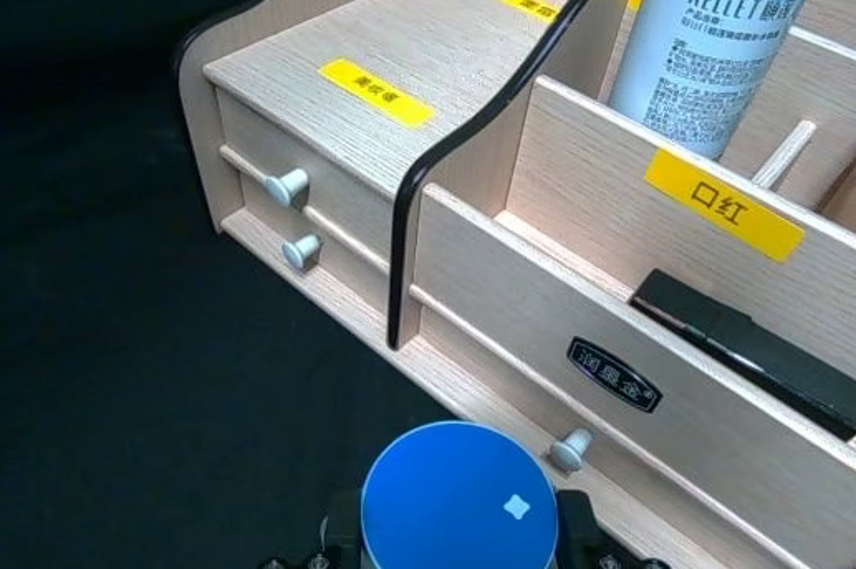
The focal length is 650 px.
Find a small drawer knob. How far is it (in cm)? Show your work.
Position in the image: (285, 187)
Edges: (268, 194), (309, 182)
Size in pixels = √((309 − 268)² + (194 − 182)²) = 43 px
Actual size ≈ 1.7 cm
Distance from the camera = focal length × actual size ÷ size in pixels = 650 × 1.7 ÷ 43 = 25.7 cm
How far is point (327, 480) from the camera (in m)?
0.233
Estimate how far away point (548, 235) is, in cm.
25.7
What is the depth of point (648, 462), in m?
0.201
